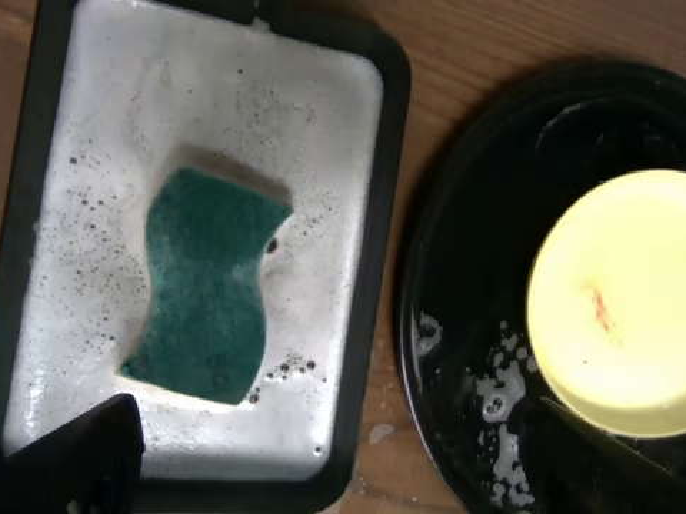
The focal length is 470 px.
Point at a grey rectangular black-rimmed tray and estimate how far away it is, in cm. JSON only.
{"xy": [250, 92], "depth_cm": 26.4}
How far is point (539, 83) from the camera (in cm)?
31.8
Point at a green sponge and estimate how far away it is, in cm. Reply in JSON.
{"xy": [216, 222], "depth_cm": 24.9}
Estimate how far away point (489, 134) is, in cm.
31.1
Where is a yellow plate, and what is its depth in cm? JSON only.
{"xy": [653, 270], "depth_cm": 33.6}
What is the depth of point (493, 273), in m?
0.32
